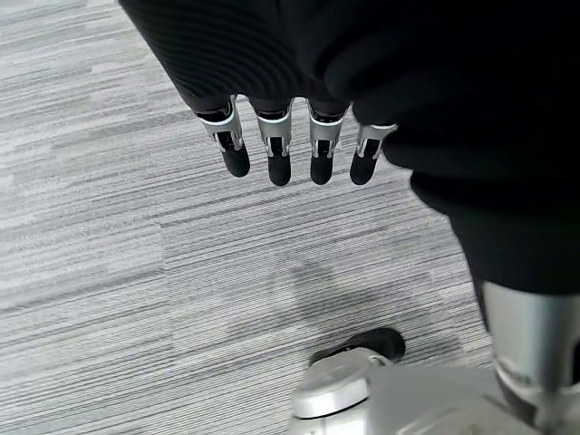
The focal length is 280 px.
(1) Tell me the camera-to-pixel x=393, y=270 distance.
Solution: 22.3 inches
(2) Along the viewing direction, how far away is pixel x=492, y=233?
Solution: 2.6 inches
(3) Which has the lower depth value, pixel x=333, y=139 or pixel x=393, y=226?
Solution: pixel x=333, y=139
